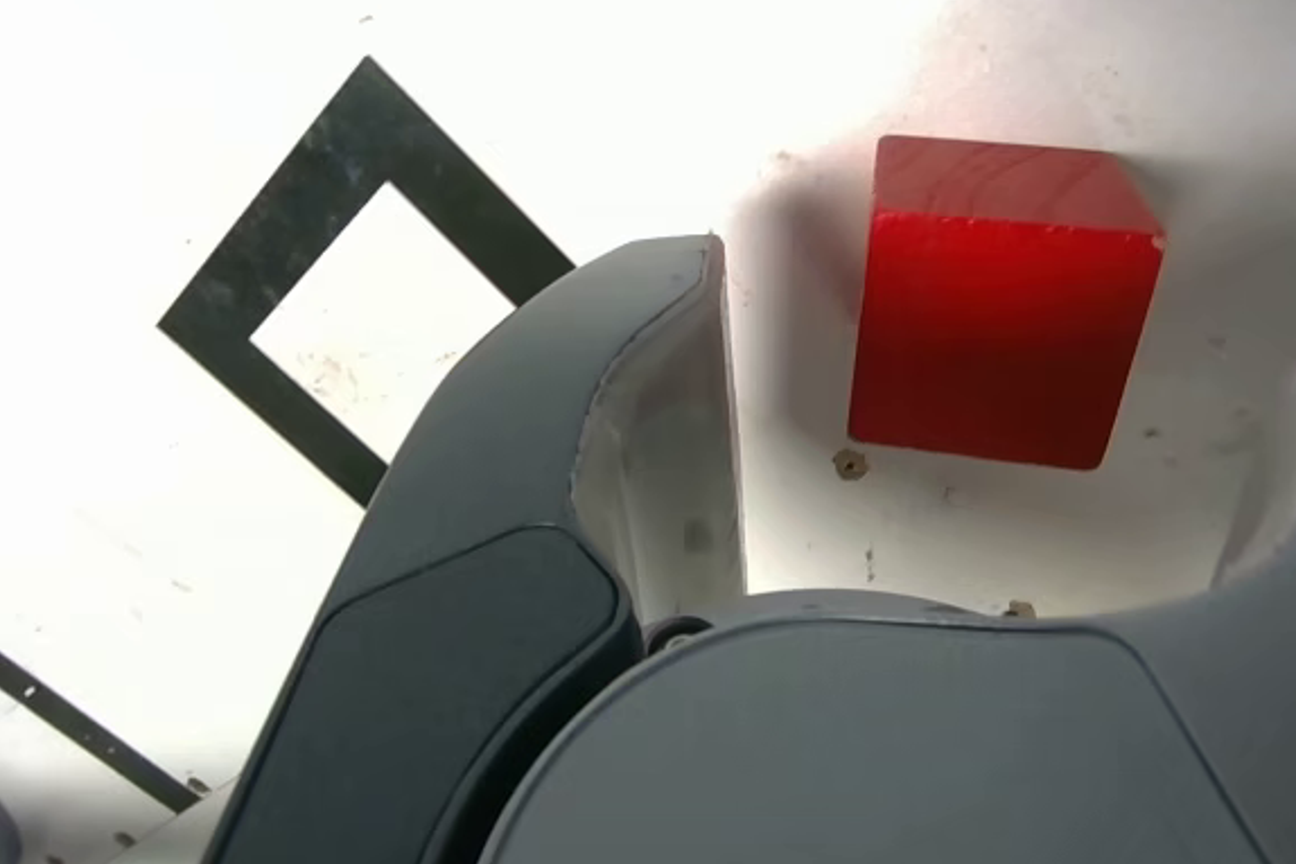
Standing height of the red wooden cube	4 cm.
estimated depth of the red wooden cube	12 cm.
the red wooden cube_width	4 cm.
